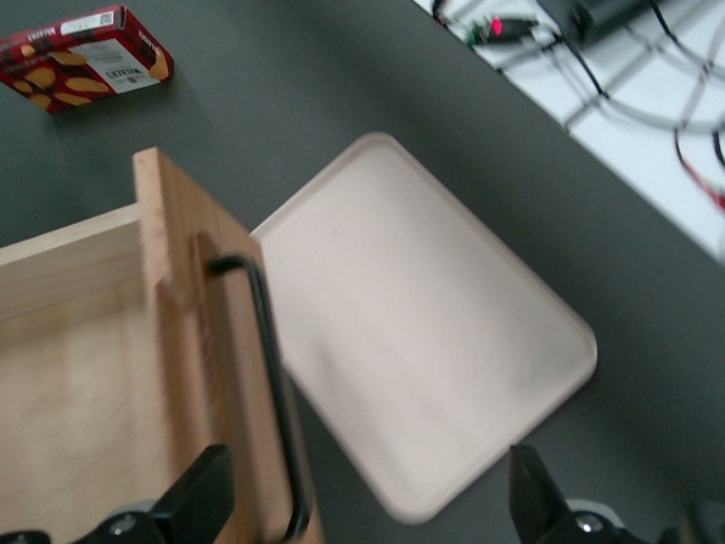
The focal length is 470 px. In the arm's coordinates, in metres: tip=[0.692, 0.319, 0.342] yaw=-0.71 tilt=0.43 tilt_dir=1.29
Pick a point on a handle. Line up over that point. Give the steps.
Handle: at (270, 365)
Spot straight below the gripper: (452, 427)
Gap right in the image: about -0.079 m
Gap up in the image: about 0.040 m
Image right, in the arm's axes = (cos(yaw), sin(yaw)) = (cos(-0.71), sin(-0.71)) = (0.758, -0.652)
Image up, in the arm's axes = (-sin(yaw), cos(yaw)) = (0.652, 0.758)
Move = gap right * image right + gap up * image up = -0.079 * (0.758, -0.652) + 0.040 * (0.652, 0.758) = (-0.034, 0.082) m
Goal = tip + move = (0.692, 0.319) + (-0.034, 0.082) = (0.658, 0.401) m
Length of the move = sqrt((-0.034)^2 + 0.082^2) = 0.089 m
Lined up already (within 0.02 m)? 0.089 >= 0.02, so no
